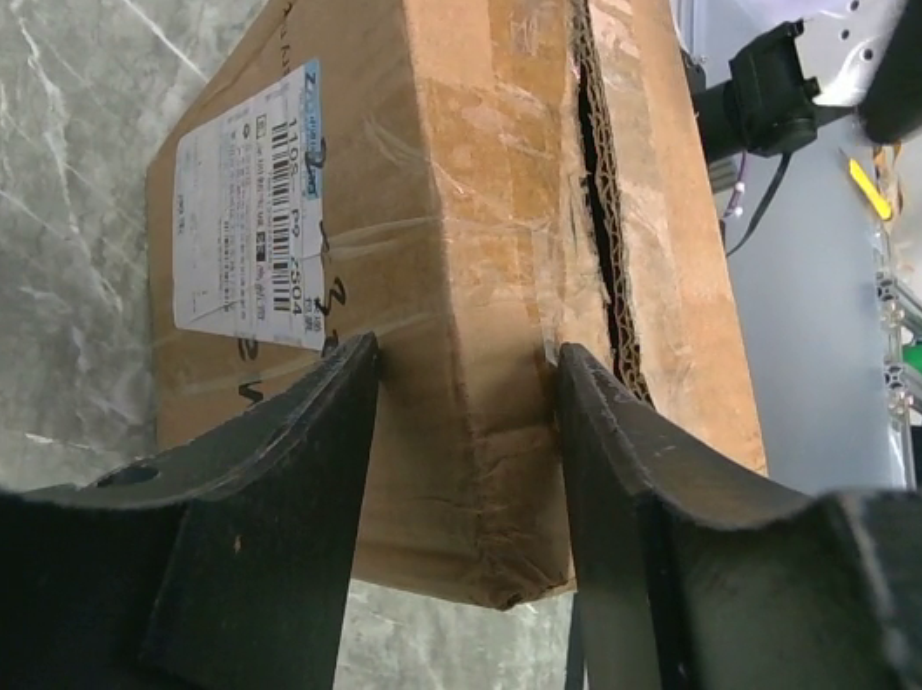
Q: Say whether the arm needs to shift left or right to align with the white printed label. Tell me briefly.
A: Left for the white printed label.
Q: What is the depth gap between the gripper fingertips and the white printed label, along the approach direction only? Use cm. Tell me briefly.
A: Around 5.9 centimetres to go.
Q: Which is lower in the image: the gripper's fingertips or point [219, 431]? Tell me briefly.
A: Point [219, 431] is lower in the image.
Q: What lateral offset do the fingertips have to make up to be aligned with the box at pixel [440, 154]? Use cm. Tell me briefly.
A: About 0.6 centimetres left.
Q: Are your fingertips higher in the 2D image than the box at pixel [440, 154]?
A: No.
